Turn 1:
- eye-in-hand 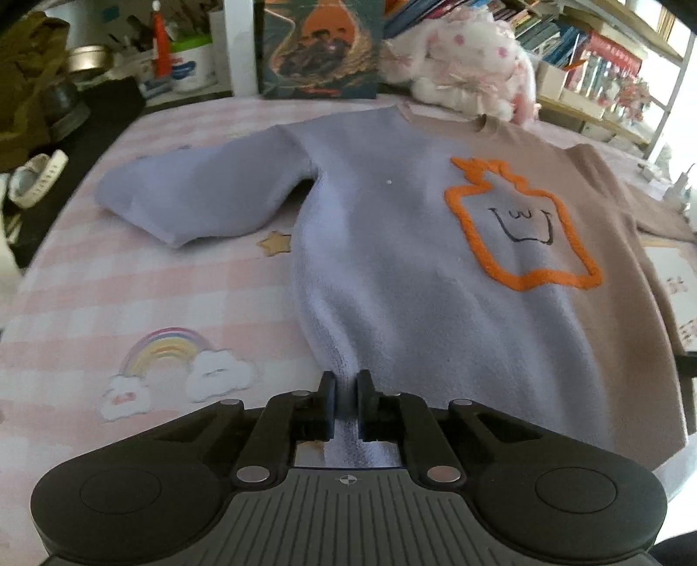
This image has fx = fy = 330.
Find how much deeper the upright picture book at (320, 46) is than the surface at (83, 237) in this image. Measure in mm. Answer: Along the optical axis, the upright picture book at (320, 46) is offset behind the surface at (83, 237) by 112 mm.
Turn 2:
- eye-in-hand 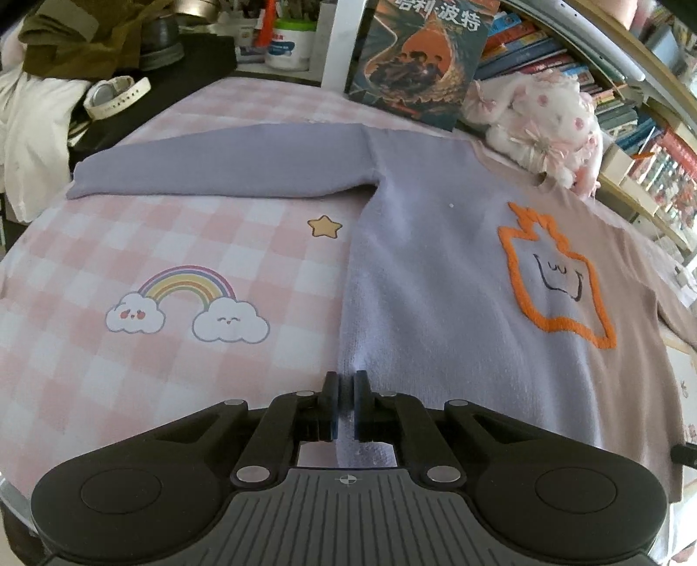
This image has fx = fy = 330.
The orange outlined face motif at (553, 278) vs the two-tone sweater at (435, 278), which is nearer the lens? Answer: Of the orange outlined face motif at (553, 278) and the two-tone sweater at (435, 278), the lower depth value goes to the two-tone sweater.
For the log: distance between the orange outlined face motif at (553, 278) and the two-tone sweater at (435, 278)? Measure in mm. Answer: A straight line from the orange outlined face motif at (553, 278) to the two-tone sweater at (435, 278) would be 134 mm long.
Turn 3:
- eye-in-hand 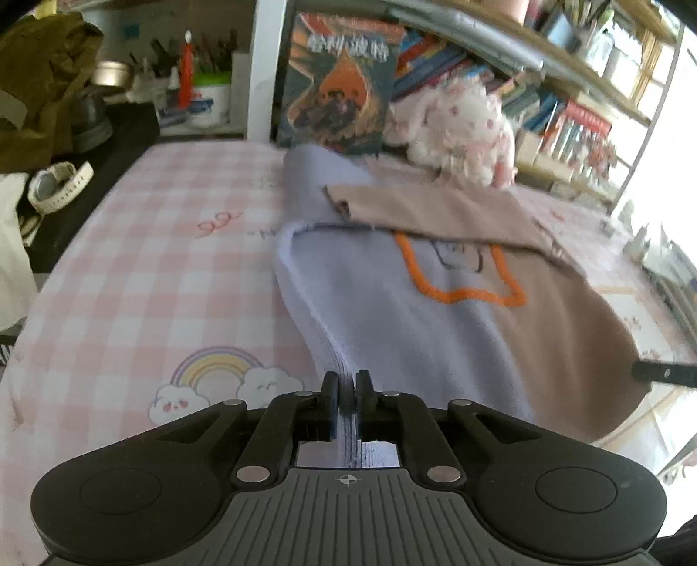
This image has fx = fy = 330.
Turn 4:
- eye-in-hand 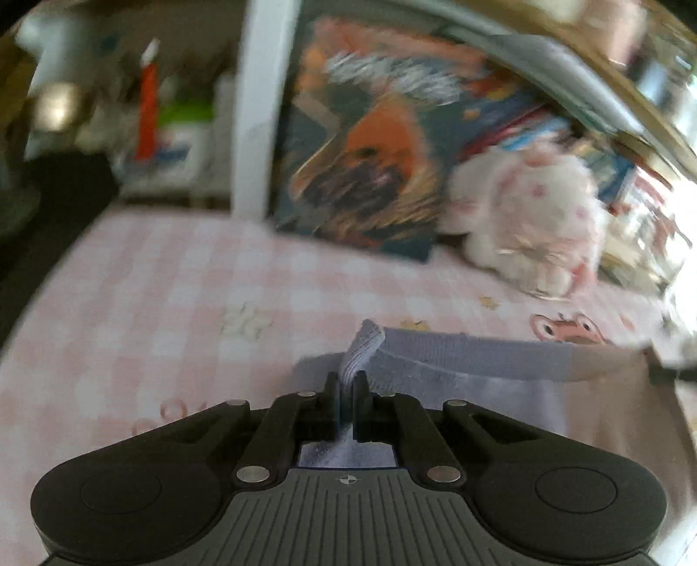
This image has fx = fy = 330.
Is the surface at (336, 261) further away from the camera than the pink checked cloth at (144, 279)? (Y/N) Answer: Y
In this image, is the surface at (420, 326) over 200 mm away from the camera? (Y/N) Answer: Y
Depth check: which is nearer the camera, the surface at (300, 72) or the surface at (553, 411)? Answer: Comparing how far the surface at (300, 72) and the surface at (553, 411) are from the camera, the nearer is the surface at (553, 411).
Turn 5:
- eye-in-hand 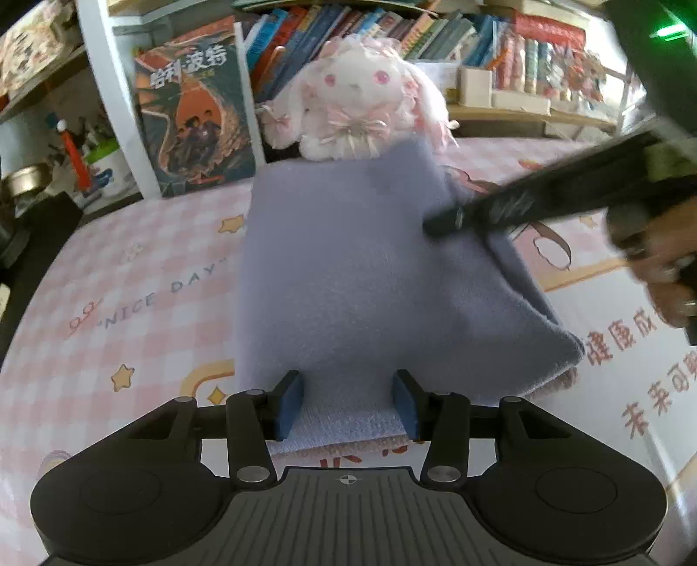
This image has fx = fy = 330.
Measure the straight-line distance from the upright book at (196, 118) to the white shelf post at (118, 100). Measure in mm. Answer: The upright book at (196, 118) and the white shelf post at (118, 100) are 138 mm apart.
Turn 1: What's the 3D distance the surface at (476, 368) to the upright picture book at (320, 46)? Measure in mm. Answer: Going straight from the surface at (476, 368) to the upright picture book at (320, 46) covers 427 mm.
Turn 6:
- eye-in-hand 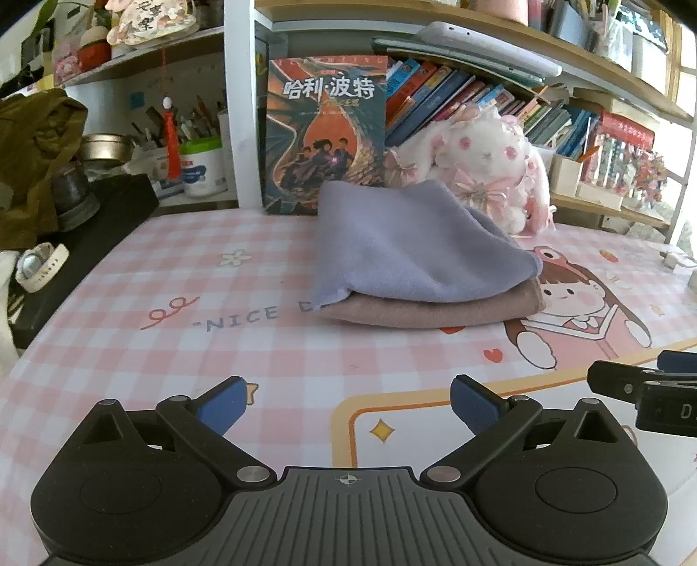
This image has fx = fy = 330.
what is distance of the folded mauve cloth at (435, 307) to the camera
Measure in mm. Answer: The z-distance from the camera to the folded mauve cloth at (435, 307) is 247 mm.
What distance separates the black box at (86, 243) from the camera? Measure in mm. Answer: By my estimate, the black box at (86, 243) is 318 mm from the camera.
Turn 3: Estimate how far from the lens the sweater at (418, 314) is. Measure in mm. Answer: Measured from the camera, the sweater at (418, 314) is 260 mm away.
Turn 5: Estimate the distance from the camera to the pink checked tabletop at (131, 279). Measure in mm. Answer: The scene depth at the pink checked tabletop at (131, 279) is 294 mm.
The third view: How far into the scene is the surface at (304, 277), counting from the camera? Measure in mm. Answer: The scene depth at the surface at (304, 277) is 267 mm.
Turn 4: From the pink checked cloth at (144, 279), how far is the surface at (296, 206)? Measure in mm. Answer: The actual distance between the pink checked cloth at (144, 279) and the surface at (296, 206) is close to 163 mm.
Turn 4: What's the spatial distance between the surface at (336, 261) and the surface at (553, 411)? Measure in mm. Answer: From the surface at (336, 261) to the surface at (553, 411) it is 238 mm.
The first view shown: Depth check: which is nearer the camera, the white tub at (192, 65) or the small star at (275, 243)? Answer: Comparing the white tub at (192, 65) and the small star at (275, 243), the smaller distance from the camera belongs to the small star.
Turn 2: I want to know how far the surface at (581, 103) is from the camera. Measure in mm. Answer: The camera is separated from the surface at (581, 103) by 309 mm.
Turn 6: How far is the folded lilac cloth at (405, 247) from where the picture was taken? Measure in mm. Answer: In camera coordinates, the folded lilac cloth at (405, 247) has a depth of 268 mm.
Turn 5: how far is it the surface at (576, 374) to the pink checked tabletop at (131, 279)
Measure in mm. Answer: The direct distance between the surface at (576, 374) and the pink checked tabletop at (131, 279) works out to 412 mm.
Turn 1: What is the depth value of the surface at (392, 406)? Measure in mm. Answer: The surface at (392, 406) is at a depth of 100 mm.
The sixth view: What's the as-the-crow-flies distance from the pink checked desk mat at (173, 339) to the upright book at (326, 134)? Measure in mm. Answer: From the pink checked desk mat at (173, 339) to the upright book at (326, 134) it is 311 mm.
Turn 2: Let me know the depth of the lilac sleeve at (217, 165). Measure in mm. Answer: The range from the camera to the lilac sleeve at (217, 165) is 261 mm.
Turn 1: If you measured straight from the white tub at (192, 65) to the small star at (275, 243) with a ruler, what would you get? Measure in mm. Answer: Straight-line distance, the white tub at (192, 65) to the small star at (275, 243): 434 mm.
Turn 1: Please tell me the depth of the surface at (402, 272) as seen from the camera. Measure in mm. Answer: The surface at (402, 272) is at a depth of 207 mm.
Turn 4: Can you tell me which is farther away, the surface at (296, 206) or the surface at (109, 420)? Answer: Ranking the surface at (296, 206) and the surface at (109, 420) by depth, the farther comes out as the surface at (296, 206).
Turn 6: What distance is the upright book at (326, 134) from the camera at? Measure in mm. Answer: The range from the camera to the upright book at (326, 134) is 386 mm.
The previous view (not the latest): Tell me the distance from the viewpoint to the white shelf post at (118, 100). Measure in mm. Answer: By my estimate, the white shelf post at (118, 100) is 306 mm from the camera.
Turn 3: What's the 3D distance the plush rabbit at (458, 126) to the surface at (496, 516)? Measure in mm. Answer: From the plush rabbit at (458, 126) to the surface at (496, 516) it is 533 mm.
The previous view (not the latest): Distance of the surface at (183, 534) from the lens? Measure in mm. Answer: Relative to the camera, the surface at (183, 534) sits at a depth of 39 mm.
